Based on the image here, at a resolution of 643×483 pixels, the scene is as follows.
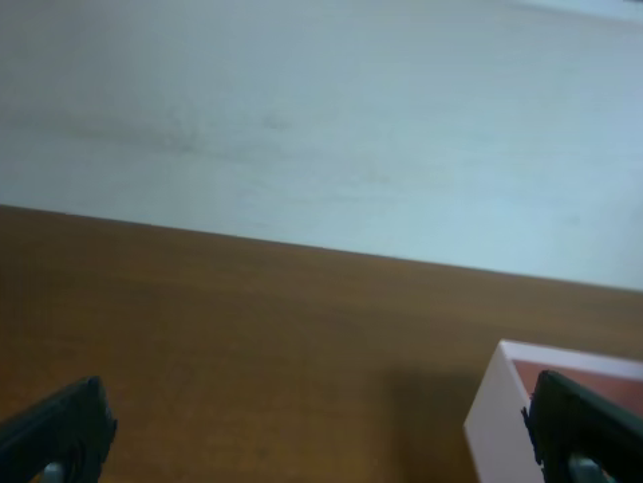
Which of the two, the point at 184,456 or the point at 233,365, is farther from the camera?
the point at 233,365

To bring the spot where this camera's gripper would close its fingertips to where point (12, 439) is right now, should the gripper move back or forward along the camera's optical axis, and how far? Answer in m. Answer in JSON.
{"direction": "back", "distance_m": 0.028}

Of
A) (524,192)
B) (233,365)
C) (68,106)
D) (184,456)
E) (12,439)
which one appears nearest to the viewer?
(12,439)

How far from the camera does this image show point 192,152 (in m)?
0.594

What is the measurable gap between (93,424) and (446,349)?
16.96 inches

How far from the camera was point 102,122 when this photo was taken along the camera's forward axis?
0.576 meters

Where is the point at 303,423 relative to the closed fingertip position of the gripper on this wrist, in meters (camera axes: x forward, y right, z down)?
(0.256, -0.014, 0.113)

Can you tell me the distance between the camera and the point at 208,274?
0.536 meters

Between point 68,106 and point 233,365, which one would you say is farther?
point 68,106

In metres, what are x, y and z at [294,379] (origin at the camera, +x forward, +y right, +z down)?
(0.396, -0.025, 0.125)

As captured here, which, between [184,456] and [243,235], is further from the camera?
[243,235]

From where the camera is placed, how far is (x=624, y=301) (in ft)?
2.114

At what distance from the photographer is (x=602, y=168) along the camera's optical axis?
0.598 meters

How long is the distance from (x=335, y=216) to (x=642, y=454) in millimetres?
576

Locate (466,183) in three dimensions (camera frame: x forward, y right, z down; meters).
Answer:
(0.609, 0.204, -0.082)

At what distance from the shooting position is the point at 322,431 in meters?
0.347

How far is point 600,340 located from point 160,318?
1.716 feet

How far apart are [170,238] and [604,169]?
2.004ft

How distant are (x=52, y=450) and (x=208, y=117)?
0.546 m

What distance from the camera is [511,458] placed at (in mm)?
288

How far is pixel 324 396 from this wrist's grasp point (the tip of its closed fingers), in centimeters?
30.3

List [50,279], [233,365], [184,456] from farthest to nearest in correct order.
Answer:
[50,279] → [233,365] → [184,456]

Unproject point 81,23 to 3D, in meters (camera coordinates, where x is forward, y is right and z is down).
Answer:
(0.524, -0.291, -0.264)

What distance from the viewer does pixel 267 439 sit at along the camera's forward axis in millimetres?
331

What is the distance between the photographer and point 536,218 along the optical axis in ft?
2.073

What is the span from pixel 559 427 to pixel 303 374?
0.336 meters

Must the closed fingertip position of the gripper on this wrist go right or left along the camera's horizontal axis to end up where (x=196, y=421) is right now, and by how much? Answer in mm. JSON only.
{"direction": "left", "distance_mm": 96}
